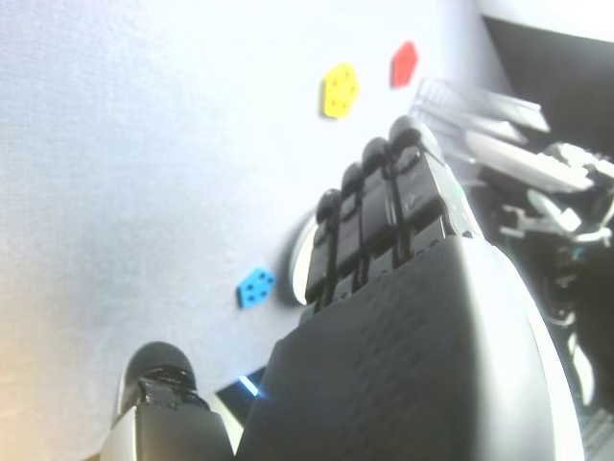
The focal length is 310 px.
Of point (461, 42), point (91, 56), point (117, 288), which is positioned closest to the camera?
point (91, 56)

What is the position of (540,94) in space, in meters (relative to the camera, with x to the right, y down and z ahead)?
(0.457, -0.325, 0.672)

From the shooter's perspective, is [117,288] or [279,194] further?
[279,194]

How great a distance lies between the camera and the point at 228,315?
1.180 ft

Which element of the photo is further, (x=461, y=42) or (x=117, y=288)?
(x=461, y=42)

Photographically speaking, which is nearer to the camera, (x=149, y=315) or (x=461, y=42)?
(x=149, y=315)

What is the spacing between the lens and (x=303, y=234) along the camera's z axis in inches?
14.48

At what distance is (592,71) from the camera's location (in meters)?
0.546

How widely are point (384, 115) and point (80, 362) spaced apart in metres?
0.409

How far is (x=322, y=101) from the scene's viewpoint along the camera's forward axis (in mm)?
319

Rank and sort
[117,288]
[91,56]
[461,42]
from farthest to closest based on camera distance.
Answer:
1. [461,42]
2. [117,288]
3. [91,56]

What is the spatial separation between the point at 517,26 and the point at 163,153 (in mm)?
601

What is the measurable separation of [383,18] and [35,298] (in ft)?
1.298

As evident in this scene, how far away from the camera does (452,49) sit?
1.510 ft

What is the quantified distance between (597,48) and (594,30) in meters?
0.115

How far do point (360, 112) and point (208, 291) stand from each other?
0.261 m

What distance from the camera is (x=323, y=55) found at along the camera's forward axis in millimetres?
296

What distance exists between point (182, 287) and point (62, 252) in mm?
101

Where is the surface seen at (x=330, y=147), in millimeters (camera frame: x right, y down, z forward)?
(2, -111, 358)

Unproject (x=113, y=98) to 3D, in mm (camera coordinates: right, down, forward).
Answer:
(-131, -90, 191)

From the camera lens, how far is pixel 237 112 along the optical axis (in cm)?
25.6

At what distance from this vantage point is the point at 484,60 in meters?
0.559

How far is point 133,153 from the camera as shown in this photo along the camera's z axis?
21.3 centimetres
